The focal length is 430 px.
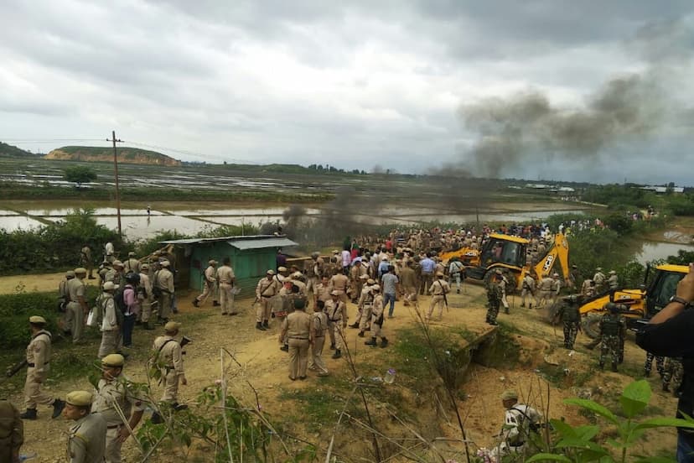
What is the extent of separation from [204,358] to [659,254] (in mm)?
31311

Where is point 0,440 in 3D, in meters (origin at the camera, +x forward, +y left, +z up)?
(3.92, 3.14, -1.89)

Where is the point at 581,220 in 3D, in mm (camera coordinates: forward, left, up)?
(37438, -20272, 979)

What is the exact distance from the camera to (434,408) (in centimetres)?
811

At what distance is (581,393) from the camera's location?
28.1ft

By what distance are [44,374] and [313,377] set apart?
412 centimetres

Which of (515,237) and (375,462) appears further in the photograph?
(515,237)

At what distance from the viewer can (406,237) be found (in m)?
24.0

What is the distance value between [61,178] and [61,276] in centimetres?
4669

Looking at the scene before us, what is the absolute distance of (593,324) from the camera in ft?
38.0

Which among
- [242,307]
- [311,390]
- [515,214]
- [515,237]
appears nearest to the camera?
[311,390]

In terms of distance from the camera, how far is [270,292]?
34.0 ft

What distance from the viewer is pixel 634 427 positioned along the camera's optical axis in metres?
1.31

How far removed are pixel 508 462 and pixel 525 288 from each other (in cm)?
1210

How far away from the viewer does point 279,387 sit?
745 centimetres

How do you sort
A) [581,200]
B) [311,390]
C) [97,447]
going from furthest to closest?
[581,200]
[311,390]
[97,447]

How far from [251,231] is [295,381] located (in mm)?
13000

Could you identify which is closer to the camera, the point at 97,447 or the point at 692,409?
the point at 692,409

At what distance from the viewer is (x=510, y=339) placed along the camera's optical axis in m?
10.8

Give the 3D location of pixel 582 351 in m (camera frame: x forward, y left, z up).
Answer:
(10.38, -5.64, -2.87)

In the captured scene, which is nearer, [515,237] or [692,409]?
[692,409]

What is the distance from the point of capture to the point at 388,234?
1040 inches

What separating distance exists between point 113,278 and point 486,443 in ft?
27.5
